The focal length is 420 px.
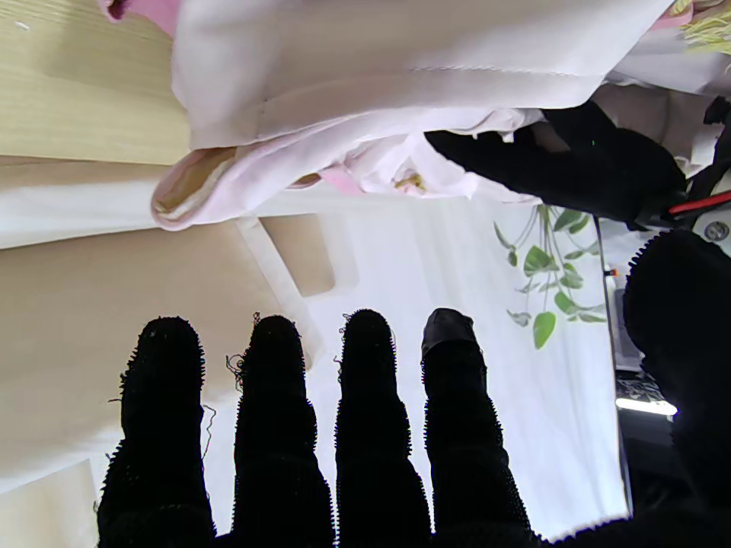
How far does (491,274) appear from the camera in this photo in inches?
35.66

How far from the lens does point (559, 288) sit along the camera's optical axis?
1.080 m

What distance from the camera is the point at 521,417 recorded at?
2.894 feet

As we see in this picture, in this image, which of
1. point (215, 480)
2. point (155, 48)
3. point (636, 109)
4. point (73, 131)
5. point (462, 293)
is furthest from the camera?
point (462, 293)

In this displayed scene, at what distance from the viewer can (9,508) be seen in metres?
0.360

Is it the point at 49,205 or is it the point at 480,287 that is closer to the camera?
the point at 49,205

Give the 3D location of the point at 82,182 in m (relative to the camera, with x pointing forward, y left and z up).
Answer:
(0.429, 0.291, 0.094)

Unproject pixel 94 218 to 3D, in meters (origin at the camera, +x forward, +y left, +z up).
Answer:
(0.439, 0.285, 0.058)

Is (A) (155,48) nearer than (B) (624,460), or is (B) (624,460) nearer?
(A) (155,48)

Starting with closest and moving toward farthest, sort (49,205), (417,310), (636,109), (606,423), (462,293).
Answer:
(636,109), (49,205), (417,310), (462,293), (606,423)

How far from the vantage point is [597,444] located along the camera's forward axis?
1.115 metres

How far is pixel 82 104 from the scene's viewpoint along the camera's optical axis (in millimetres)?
312

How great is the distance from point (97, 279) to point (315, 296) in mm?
261

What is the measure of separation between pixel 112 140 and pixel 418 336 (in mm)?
504

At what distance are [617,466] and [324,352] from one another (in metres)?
1.060

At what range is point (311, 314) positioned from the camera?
1.894 feet

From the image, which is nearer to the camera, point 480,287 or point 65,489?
point 65,489

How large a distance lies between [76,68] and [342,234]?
41.0cm

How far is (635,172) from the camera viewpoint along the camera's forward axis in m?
0.260

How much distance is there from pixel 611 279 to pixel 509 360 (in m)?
0.463

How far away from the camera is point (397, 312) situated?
682 millimetres

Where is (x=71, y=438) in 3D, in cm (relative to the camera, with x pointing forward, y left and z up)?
(39.5, 27.8, -15.6)

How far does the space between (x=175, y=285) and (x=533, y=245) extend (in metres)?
0.873
